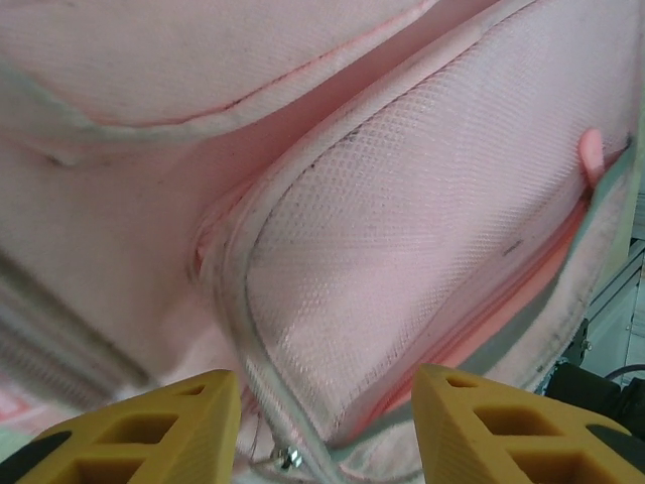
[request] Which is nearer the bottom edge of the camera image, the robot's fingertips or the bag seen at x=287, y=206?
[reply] the robot's fingertips
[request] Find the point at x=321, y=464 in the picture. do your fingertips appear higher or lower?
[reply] higher
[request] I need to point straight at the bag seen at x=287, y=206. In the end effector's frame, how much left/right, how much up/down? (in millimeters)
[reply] 8 mm left, then 38 mm up
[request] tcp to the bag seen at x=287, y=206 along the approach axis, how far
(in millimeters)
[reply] 17 mm
